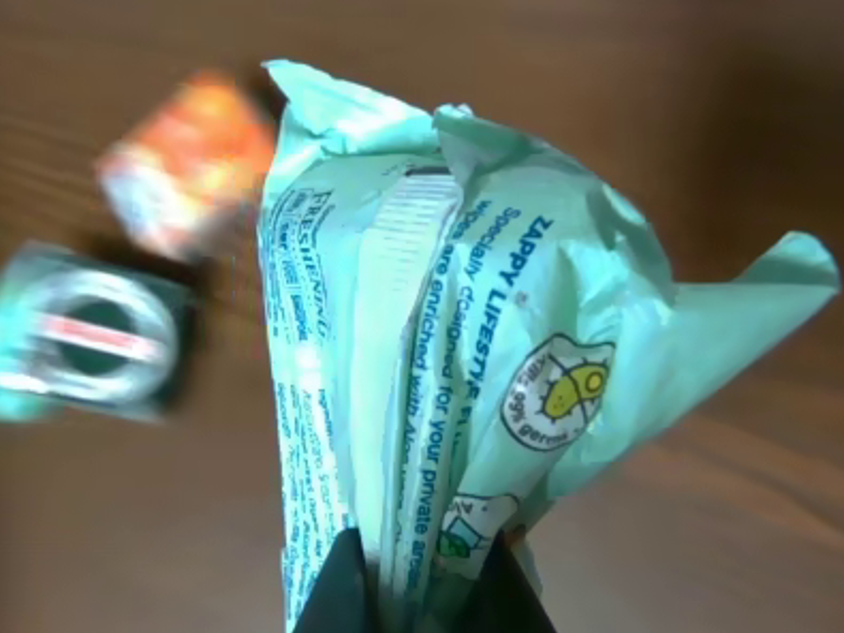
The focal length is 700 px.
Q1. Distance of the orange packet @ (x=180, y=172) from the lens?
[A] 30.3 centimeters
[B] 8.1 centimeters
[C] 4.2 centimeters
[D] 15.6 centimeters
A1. A

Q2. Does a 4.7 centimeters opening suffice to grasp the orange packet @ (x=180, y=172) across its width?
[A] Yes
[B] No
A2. B

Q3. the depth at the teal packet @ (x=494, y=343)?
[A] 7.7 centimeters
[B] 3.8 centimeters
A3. A

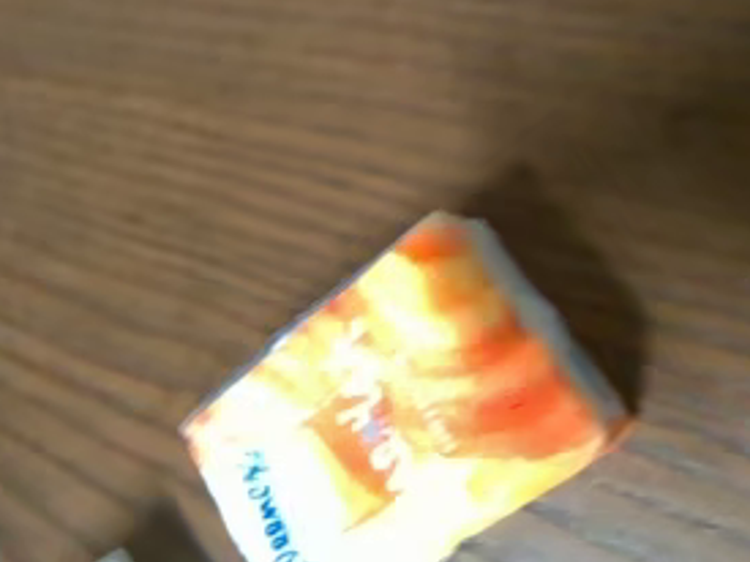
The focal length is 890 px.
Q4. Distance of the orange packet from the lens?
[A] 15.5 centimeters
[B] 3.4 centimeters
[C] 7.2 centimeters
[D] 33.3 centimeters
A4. A

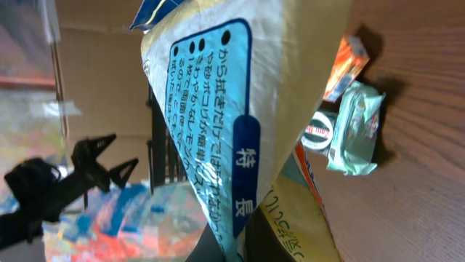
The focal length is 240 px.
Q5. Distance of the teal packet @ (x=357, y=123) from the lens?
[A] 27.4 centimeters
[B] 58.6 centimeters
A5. A

